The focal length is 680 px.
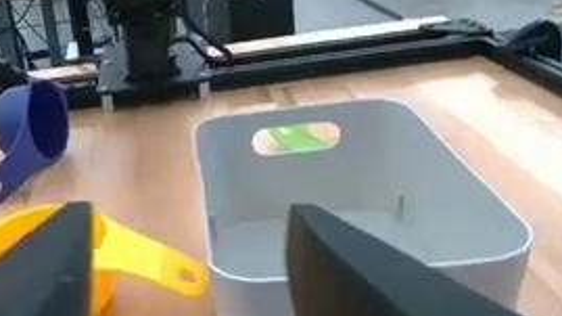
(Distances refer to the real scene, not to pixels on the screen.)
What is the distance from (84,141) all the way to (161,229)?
197mm

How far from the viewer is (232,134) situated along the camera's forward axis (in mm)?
458

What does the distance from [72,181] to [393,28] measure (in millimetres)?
530

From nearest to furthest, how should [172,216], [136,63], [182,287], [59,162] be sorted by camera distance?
[182,287], [172,216], [59,162], [136,63]

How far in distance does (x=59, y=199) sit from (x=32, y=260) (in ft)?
1.558

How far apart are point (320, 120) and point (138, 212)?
0.153m

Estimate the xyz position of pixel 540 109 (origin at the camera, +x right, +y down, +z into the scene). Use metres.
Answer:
(0.216, -0.042, 0.641)

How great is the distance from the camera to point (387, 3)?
4373 millimetres

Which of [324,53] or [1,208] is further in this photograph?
[324,53]

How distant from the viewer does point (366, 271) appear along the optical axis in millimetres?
88

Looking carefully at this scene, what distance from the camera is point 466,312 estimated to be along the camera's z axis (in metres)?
0.078

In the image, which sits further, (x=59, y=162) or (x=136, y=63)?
(x=136, y=63)

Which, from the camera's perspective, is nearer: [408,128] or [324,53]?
[408,128]

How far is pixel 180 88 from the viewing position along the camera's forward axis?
2.380 ft

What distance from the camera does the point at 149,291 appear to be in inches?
16.28

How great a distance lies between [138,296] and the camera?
1.351 feet

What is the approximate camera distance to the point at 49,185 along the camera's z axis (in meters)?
0.556

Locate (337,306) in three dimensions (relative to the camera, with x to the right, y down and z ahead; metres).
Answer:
(0.007, 0.019, 0.094)

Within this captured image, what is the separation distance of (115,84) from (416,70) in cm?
32.3

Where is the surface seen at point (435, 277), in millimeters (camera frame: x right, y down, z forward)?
(18, 14, 87)

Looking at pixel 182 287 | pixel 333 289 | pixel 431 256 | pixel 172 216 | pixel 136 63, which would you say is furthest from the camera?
pixel 136 63

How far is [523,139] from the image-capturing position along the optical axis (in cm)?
58.9

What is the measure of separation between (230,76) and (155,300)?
0.387 metres
